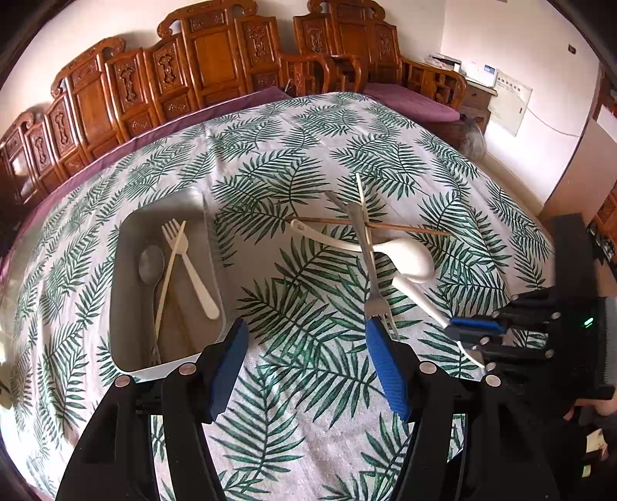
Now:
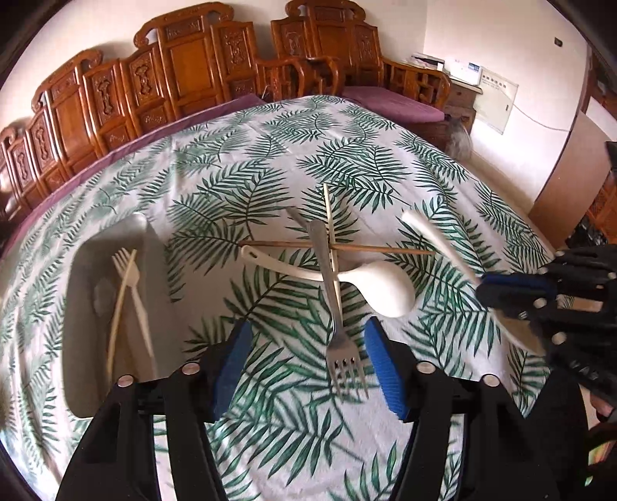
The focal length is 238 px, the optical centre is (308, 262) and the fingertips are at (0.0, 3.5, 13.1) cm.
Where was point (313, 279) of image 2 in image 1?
[351, 250]
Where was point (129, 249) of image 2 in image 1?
[180, 220]
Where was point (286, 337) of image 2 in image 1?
[330, 295]
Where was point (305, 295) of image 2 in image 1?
[345, 262]
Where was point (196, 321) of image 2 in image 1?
[249, 283]
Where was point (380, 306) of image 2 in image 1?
[407, 272]
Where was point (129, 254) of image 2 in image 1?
[179, 225]
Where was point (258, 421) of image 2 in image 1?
[306, 367]
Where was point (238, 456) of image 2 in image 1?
[286, 401]
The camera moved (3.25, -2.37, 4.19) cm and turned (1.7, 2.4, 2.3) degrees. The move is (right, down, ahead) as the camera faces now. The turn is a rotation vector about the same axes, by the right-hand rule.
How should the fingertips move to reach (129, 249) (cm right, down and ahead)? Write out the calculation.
Same point in image 1: (180, 220)
Lens distortion: too large to triangulate
Depth: about 23.2 cm
Right of the camera: about -22.0 cm
Down from the camera: about -1.6 cm
Offset = (right, down, depth) - fingertips = (-22.0, -1.6, 23.2) - (0.0, 3.5, 13.1) = (-22.0, -5.1, 10.1) cm
Is that point where the fingertips would close? no
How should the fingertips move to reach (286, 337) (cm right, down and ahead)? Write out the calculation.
Same point in image 1: (330, 295)
Lens distortion: small
With the camera's turn undone = (330, 295) rotated by (-1.7, -2.4, -2.3) degrees = (322, 301)
Parallax in x = 322 - 286 = 36 px
Pixels from centre = 322 - 308 = 14 px
Depth = (focal length * move right - pixels from centre * move ahead) / parallax = (238 * 3.25 - 14 * 4.19) / 36 = (773.5 - 58.66) / 36 = 714.84 / 36 = 19.9 cm
Right of the camera: about -1.9 cm
Down from the camera: about 6.5 cm
Offset = (right, down, depth) - fingertips = (-1.9, 6.5, 19.9) - (0.0, 3.5, 13.1) = (-1.9, 3.0, 6.8) cm
Is that point where the fingertips would close? no
